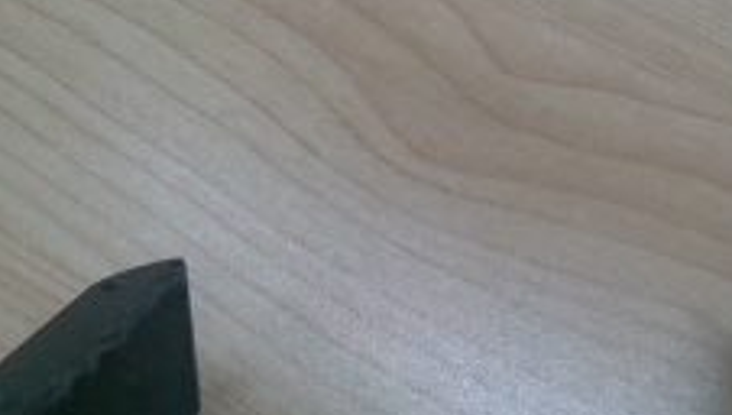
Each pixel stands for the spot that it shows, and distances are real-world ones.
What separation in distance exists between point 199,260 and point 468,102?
0.054m

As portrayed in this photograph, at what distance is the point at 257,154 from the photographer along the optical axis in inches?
4.94

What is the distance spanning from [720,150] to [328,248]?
2.75 inches

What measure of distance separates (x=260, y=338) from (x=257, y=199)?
0.025 m

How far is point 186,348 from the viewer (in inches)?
3.38

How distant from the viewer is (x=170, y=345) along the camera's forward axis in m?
0.082

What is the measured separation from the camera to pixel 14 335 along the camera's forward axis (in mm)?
110

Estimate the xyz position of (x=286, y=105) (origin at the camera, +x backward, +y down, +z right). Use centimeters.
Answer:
(-13.1, -1.8, -1.4)

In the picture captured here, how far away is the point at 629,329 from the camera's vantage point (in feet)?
0.339

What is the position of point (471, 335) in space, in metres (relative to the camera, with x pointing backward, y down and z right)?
(-0.105, 0.019, 0.016)

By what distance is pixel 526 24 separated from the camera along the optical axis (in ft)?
0.450

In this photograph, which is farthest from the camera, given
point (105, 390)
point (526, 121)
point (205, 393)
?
point (526, 121)

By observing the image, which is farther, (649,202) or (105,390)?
(649,202)

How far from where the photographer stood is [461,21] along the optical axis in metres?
0.139

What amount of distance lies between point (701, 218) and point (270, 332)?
0.072m

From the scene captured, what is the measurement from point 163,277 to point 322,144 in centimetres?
4.7

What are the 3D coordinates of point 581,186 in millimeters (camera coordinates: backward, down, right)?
(-117, -4, 37)

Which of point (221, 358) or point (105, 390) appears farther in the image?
point (221, 358)

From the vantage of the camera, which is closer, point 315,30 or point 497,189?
point 497,189

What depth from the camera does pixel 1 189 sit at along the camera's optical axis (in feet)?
0.410

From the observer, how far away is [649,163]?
0.119 meters

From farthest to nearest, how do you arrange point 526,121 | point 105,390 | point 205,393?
point 526,121 → point 205,393 → point 105,390

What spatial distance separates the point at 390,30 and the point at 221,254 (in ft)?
0.182
